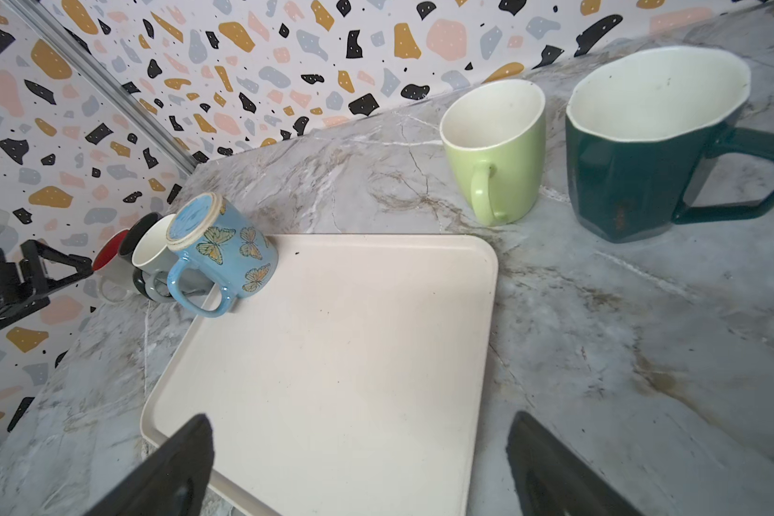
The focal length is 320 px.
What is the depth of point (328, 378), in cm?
30.9
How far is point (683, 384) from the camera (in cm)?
19.8
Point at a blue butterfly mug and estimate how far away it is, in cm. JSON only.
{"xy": [221, 248], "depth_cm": 37.1}
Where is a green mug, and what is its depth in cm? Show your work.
Location: (494, 150)
Endpoints: (446, 152), (545, 152)
Size in pixels = 545 - 446 = 99 px
Real size ~ 7.9 cm
Depth = focal length * real size / size in pixels = 320 * 7.9 / 99 = 25.5 cm
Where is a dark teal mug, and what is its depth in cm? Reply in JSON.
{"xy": [649, 150], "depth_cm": 17.8}
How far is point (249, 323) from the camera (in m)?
0.400
